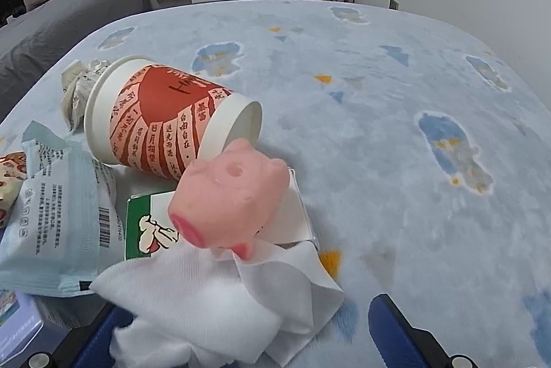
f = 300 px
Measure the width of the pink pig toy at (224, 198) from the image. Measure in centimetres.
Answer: 3.5 cm
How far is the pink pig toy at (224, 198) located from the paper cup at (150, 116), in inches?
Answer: 2.7 in
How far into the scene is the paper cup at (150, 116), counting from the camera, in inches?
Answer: 5.2 in
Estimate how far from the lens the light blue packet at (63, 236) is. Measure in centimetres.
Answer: 11.1 cm
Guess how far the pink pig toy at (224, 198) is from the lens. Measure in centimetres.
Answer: 9.8 cm
